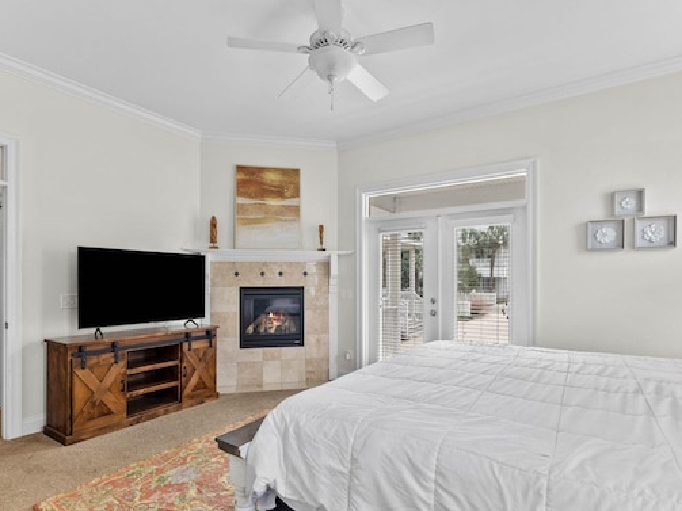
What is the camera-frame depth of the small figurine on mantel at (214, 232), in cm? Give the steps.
Edge pixels: (214, 215), (213, 249)
Real span across the line of sight ≈ 37.8 cm
Span in pixels = √((214 − 213)² + (249 − 215)²) = 34 px
Focal length ≈ 410 px
Distance from the camera = focal length × real span ÷ span in pixels = 410 × 37.8 ÷ 34 = 455.8 cm
